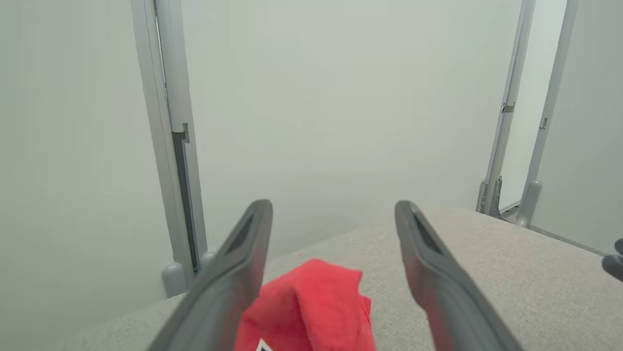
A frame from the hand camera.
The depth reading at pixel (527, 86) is 41.2in.
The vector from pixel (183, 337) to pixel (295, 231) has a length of 27.8in.
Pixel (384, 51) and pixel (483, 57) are 15.8in apart.
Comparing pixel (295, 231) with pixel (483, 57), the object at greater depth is pixel (483, 57).
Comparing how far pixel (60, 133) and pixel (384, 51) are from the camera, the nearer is pixel (60, 133).
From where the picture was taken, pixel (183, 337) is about 2.5in away.
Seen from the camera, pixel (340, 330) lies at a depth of 4.2in.
